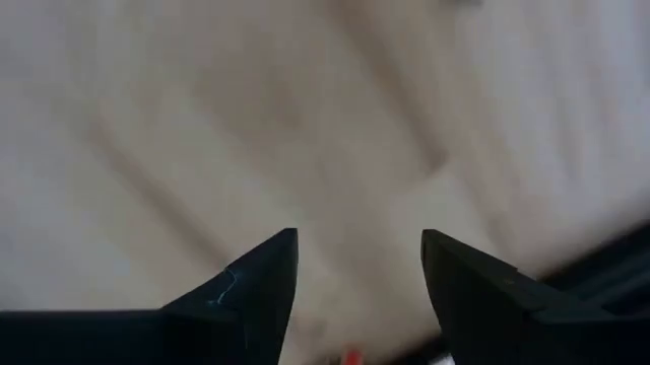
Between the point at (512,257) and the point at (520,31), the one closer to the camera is the point at (520,31).
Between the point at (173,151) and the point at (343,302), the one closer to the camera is the point at (173,151).
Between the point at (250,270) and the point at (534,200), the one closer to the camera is the point at (250,270).
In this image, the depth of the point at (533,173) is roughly 188 mm.
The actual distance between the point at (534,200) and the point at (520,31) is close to 96 mm.
